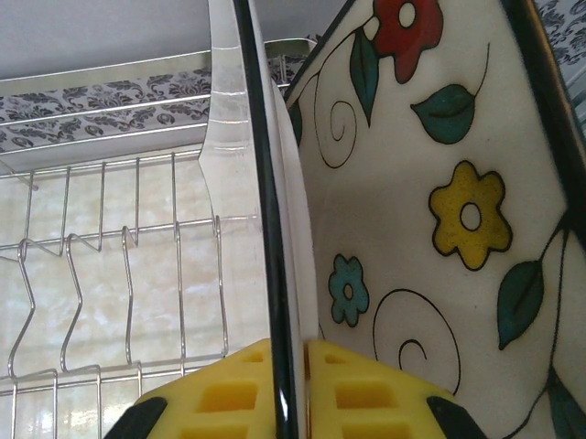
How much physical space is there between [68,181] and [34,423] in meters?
0.198

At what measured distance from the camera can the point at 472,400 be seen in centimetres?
11.1

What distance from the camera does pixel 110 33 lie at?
20.5cm

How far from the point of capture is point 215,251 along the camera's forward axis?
11.89 inches

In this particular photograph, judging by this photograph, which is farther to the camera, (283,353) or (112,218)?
(112,218)

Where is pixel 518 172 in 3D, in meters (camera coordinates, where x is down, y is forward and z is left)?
(-0.013, 0.092, -0.058)

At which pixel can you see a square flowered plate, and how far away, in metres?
[439, 210], 0.118 metres

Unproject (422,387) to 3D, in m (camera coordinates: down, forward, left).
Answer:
(0.031, 0.066, -0.024)

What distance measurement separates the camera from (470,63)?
0.339 ft

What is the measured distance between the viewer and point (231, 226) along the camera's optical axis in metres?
0.298

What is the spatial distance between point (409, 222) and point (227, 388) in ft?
0.284

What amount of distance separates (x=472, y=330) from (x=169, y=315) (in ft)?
0.794

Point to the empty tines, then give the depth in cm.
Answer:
(129, 265), 30.2 cm

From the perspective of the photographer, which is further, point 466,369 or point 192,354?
point 192,354

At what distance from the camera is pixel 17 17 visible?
188 mm

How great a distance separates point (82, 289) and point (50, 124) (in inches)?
5.27

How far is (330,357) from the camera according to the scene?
0.081 meters

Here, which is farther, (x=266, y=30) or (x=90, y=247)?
(x=90, y=247)

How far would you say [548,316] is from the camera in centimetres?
8.8
